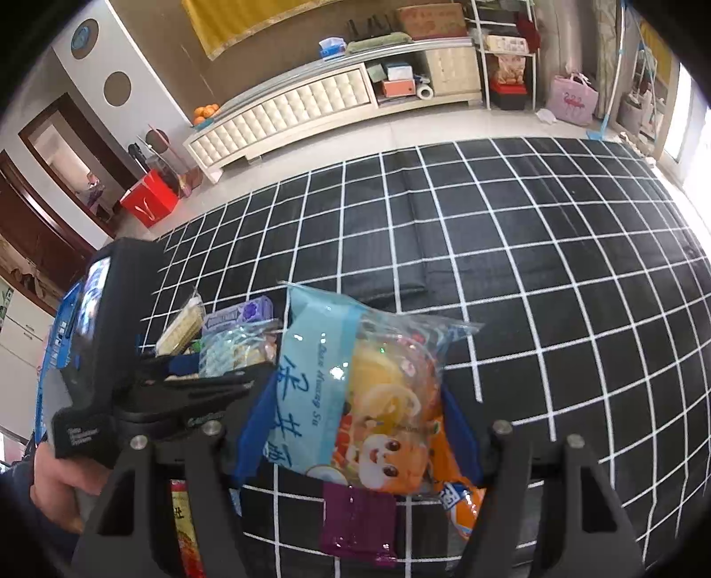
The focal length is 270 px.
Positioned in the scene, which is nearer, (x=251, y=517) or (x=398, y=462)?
(x=398, y=462)

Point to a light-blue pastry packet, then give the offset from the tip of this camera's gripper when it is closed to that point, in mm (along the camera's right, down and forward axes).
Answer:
(355, 391), offset (-1, -3, -31)

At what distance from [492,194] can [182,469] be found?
31.4 cm

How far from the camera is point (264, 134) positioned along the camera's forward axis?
50.10 inches

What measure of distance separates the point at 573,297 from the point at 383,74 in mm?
1447

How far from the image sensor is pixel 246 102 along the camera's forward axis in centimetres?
108.1

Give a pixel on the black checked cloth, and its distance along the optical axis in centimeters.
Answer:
[533, 266], 19.5 centimeters

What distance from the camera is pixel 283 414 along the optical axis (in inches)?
4.02

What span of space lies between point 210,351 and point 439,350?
0.183m

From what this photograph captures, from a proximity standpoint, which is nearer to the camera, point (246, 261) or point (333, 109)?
point (246, 261)

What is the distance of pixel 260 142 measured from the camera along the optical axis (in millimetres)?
1309

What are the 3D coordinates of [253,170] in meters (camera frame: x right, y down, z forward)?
(-0.606, -0.767, 1.384)

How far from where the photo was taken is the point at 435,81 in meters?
1.016

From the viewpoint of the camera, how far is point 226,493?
0.162 ft

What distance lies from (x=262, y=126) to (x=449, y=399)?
1614 millimetres

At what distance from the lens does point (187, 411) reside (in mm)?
103

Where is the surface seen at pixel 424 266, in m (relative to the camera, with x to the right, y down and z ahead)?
(0.059, -0.030, 0.229)

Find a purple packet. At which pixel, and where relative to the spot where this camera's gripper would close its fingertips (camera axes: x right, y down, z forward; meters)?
[360,524], offset (0.001, 0.116, 0.010)

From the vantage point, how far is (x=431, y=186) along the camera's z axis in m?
0.274

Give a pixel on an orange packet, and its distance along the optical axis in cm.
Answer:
(462,493), 8.4 cm

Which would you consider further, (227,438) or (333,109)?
(333,109)
